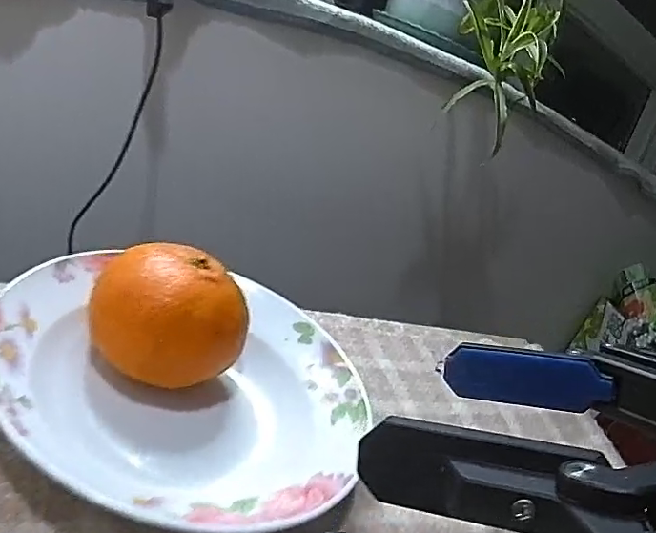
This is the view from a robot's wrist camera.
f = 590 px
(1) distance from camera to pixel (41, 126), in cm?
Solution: Estimated at 41.4 cm.
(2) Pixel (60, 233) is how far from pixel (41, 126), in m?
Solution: Looks like 0.102 m.
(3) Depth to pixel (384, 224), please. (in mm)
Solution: It's about 613 mm away.
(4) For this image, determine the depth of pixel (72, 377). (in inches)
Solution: Pixel (72, 377) sits about 9.4 in away.
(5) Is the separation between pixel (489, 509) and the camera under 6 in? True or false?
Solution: true
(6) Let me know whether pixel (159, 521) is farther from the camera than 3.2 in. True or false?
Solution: true
